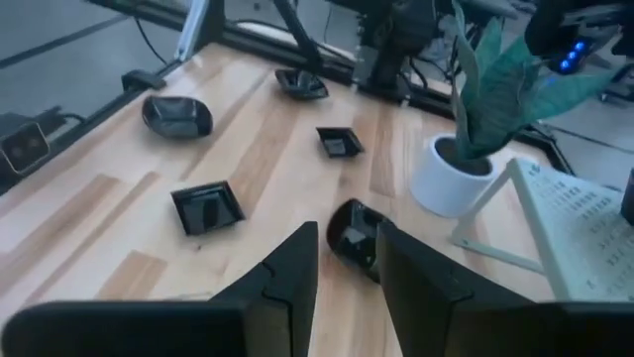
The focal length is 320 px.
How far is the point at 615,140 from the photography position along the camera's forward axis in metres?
2.824

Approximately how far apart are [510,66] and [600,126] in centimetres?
364.1

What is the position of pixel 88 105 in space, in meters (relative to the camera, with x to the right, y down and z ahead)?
(-0.311, -0.104, 0.432)

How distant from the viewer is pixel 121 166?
1.229ft

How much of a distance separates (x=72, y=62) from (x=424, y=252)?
2.272 m

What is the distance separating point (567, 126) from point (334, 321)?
11.048 ft

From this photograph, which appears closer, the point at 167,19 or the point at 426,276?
the point at 426,276

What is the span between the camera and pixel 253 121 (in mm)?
499

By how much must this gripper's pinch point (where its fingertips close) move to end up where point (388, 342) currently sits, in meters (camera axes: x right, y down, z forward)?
(0.056, 0.132, 0.192)

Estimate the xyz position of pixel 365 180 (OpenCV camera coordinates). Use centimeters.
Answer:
(6.7, -0.2, 46.0)

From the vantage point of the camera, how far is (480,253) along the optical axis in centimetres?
41.2

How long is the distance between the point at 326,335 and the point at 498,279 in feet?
0.766

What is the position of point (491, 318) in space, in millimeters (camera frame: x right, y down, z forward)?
(26, 20, 47)

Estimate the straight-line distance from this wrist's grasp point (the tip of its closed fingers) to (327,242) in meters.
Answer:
0.234

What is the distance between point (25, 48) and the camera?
1759 millimetres

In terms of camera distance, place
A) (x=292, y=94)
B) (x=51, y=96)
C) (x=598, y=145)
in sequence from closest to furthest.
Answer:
(x=292, y=94)
(x=51, y=96)
(x=598, y=145)

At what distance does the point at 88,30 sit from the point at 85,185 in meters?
2.332

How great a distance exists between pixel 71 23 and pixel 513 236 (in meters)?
2.718

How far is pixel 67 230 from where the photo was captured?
304mm

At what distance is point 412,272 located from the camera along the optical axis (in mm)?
75

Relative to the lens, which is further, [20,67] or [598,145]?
[598,145]

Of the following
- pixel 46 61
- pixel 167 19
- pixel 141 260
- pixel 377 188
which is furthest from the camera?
pixel 46 61

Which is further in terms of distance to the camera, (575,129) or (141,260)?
(575,129)

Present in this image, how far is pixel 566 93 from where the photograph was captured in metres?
0.335

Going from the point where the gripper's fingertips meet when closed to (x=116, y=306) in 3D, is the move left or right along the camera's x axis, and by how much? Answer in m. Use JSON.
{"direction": "left", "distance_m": 0.033}

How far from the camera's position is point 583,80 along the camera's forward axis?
32.4cm

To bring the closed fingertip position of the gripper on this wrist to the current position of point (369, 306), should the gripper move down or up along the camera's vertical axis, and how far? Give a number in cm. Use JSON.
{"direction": "down", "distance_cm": 10.7}
